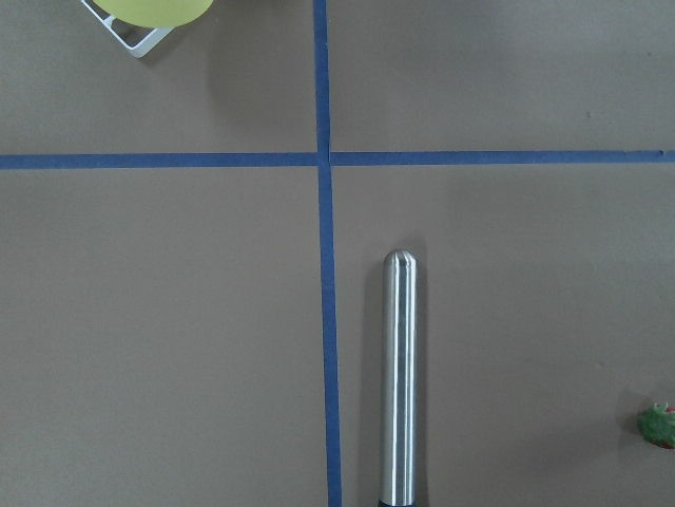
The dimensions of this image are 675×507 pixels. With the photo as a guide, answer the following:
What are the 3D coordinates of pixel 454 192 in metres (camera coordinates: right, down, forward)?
(0.085, -0.047, 0.362)

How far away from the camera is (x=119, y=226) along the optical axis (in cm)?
33.7

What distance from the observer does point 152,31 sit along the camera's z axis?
33.0 centimetres

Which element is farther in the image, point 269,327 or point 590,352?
point 590,352

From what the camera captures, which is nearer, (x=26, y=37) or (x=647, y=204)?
(x=26, y=37)

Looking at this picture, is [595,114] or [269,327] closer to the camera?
[269,327]

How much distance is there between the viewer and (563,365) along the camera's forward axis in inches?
14.50

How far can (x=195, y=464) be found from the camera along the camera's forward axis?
1.112 ft

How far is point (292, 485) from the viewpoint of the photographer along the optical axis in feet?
1.134

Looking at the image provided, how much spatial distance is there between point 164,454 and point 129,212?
168 millimetres

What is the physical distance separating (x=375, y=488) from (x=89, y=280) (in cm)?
24.8

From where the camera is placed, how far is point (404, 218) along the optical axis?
0.358m

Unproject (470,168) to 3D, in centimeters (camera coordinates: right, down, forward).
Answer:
(9.8, -6.5, 36.4)

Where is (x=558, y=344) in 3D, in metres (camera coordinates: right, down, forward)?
(0.165, 0.066, 0.368)

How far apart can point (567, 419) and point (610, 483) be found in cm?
6.0

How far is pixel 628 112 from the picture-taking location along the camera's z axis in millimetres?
377

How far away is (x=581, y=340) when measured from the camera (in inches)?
14.57

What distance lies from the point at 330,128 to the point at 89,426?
0.869 feet

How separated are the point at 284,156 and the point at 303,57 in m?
0.073

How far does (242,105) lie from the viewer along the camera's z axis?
0.347 m

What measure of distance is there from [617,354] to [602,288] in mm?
51
